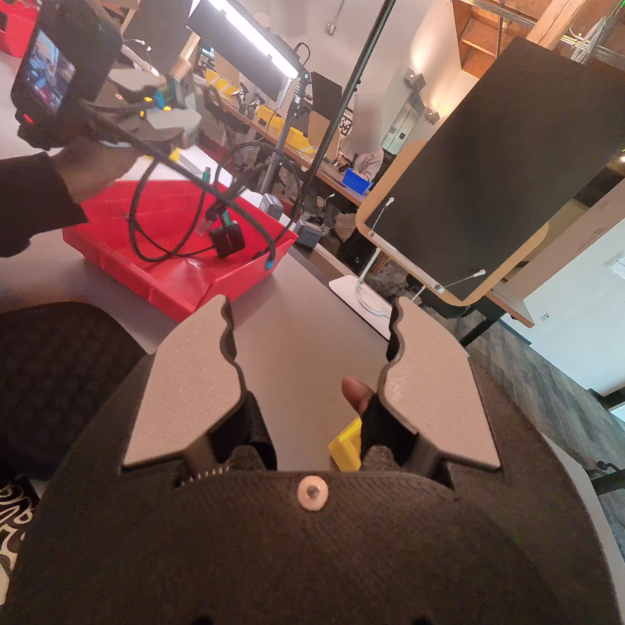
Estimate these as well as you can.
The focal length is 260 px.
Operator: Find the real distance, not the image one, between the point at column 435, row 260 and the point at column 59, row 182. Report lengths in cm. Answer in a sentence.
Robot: The point at column 435, row 260 and the point at column 59, row 182 are 60.9cm apart.
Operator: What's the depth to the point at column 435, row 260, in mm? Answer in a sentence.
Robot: The point at column 435, row 260 appears at a camera distance of 574mm.
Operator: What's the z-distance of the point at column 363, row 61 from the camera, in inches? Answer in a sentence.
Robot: The point at column 363, row 61 lies at roughly 52.8in from the camera.
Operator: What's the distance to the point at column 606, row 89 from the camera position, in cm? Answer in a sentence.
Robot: In camera coordinates, the point at column 606, row 89 has a depth of 46.1cm.
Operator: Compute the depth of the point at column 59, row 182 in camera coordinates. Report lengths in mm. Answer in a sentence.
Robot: The point at column 59, row 182 appears at a camera distance of 266mm.
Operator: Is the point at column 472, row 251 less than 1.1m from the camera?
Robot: Yep.
